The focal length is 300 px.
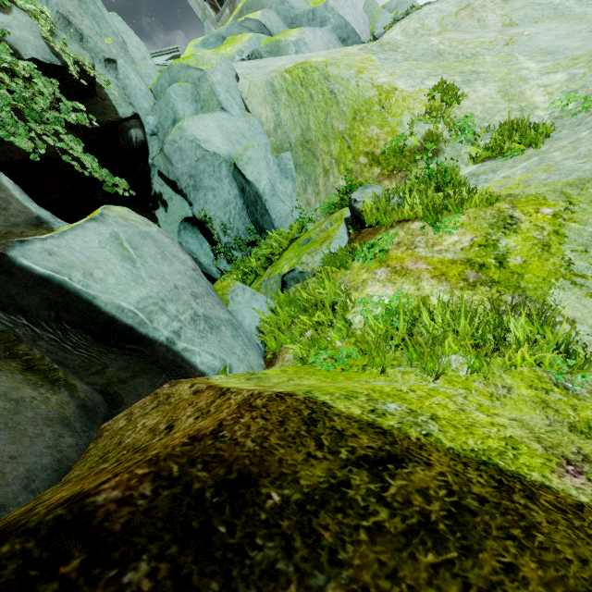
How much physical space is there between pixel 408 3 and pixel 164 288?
29.1 meters

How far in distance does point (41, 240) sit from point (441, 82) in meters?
9.36

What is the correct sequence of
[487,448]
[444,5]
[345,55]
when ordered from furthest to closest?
[444,5] > [345,55] > [487,448]

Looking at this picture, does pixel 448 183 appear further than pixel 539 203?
Yes

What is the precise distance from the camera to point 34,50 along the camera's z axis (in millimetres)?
5637

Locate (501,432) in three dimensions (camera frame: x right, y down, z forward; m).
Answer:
(1.03, 0.68, 1.48)

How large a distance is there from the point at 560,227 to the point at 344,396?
3804 mm

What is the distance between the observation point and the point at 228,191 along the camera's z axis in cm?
906

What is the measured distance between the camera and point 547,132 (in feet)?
18.3

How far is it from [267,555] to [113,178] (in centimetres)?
643

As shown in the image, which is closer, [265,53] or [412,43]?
[412,43]

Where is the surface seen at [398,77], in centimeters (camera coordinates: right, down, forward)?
(284, -608, 823)

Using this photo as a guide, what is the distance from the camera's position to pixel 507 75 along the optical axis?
769 centimetres

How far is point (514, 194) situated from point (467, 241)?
5.02 ft

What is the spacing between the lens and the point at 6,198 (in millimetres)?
2973

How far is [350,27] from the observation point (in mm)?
19203

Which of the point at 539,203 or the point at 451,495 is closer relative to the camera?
the point at 451,495

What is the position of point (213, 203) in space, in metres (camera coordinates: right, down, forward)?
(-2.57, -2.89, 9.20)

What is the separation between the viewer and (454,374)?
2.26m

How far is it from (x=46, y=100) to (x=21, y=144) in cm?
120

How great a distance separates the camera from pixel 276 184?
8688 mm

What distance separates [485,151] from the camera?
243 inches

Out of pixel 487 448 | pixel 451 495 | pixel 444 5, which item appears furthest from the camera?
pixel 444 5
